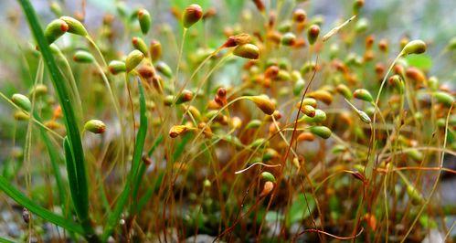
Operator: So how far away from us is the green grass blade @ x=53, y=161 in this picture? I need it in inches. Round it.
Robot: 3
